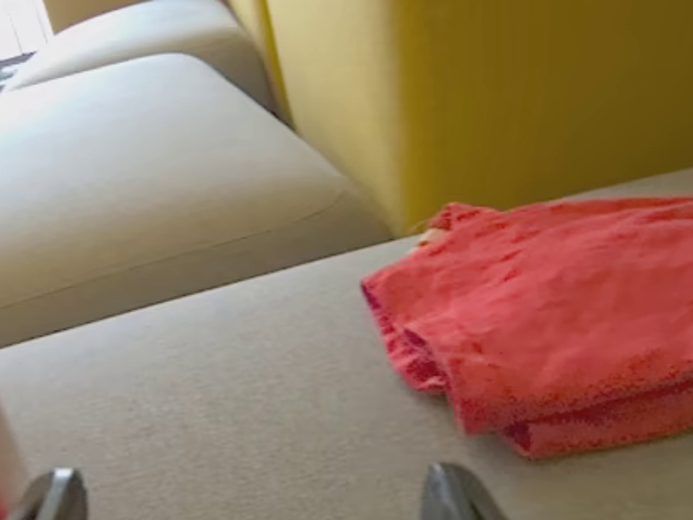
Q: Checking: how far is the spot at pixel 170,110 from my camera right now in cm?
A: Estimated at 112.9 cm.
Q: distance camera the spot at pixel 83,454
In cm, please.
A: Maybe 32.7 cm.
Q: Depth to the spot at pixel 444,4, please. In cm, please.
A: Roughly 65.1 cm from the viewpoint.
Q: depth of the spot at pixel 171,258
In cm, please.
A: Close to 70.8 cm.
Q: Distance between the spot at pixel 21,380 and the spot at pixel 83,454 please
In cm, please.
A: Somewhere around 10.4 cm.
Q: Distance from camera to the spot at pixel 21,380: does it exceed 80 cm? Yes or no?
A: no
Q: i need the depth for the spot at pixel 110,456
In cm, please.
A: I'd estimate 32.4 cm.
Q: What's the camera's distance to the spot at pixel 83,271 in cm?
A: Approximately 69.4 cm.
